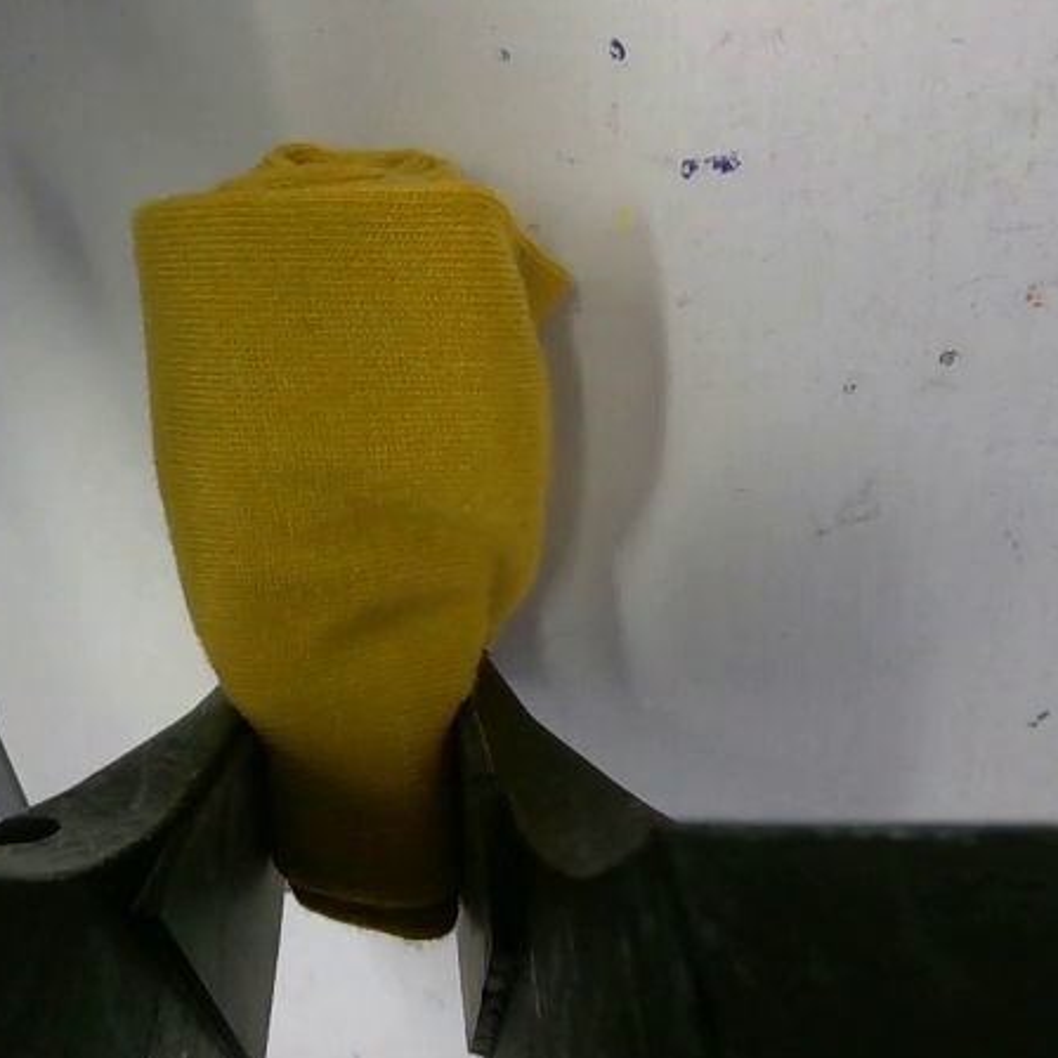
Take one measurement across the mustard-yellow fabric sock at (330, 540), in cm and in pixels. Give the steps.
True size ≈ 4.2 cm
Edge pixels: (173, 540), (539, 540)
Size in pixels = 539 − 173 = 366 px
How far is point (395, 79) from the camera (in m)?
0.114
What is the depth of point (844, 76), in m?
0.093
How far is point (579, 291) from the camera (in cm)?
11.5
